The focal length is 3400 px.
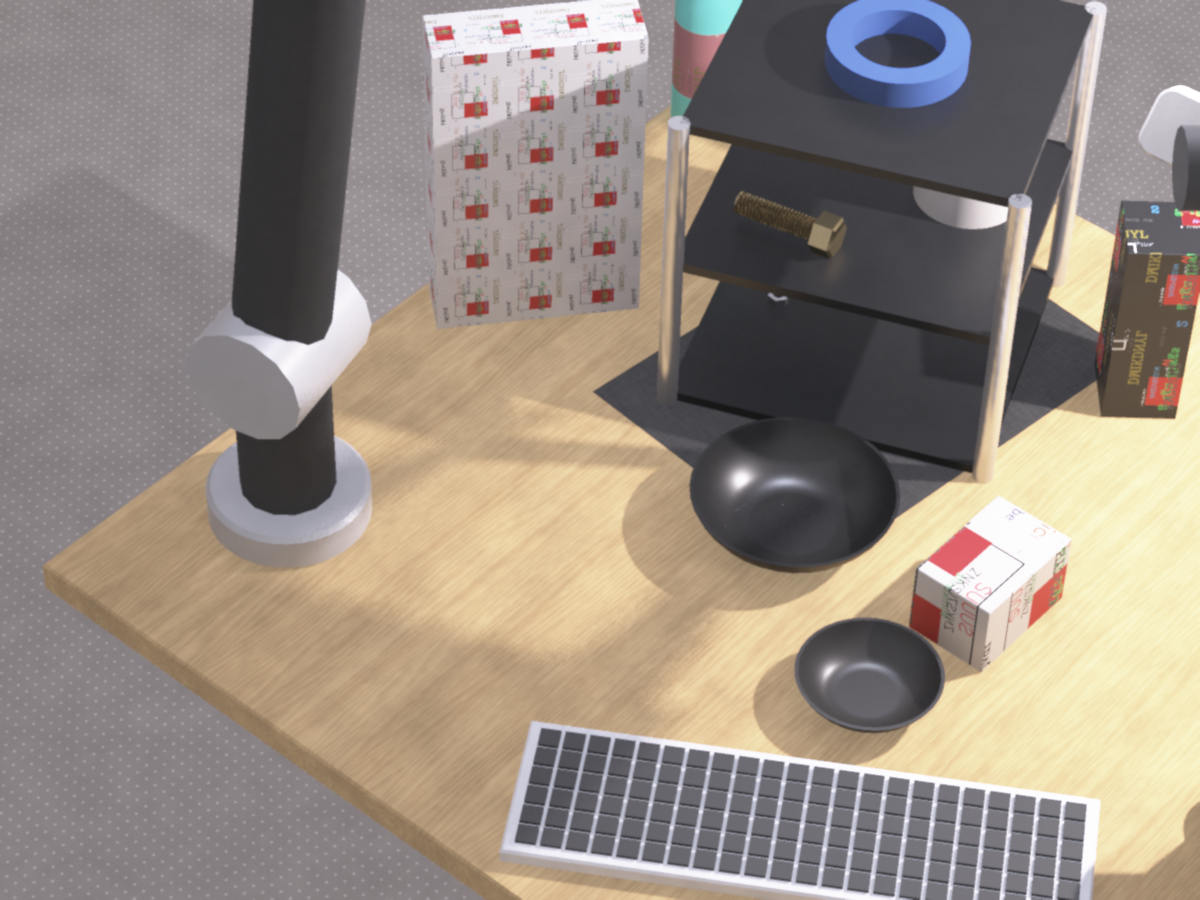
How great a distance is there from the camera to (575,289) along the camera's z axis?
292.5 cm

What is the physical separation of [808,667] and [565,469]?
11.79 inches

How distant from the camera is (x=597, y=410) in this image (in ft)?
9.392

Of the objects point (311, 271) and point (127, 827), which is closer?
point (311, 271)

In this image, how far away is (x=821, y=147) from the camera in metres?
2.647

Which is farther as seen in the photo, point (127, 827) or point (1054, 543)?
point (127, 827)

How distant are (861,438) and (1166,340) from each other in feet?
0.873

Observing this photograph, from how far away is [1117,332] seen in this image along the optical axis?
2799mm

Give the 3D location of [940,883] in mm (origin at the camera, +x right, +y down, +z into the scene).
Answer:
(249, 317, 2493)

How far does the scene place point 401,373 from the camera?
2891mm

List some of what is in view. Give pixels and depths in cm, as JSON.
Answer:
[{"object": "box", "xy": [1148, 311], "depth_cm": 278.2}]

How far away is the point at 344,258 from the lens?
4.134 m

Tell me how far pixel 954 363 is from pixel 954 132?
0.963 feet

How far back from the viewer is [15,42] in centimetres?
442.3

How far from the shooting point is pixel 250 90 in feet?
7.961

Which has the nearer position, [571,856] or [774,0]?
[571,856]

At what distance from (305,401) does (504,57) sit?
0.345m

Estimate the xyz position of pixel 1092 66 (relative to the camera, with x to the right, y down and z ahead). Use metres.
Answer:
(0.407, -0.317, 2.813)
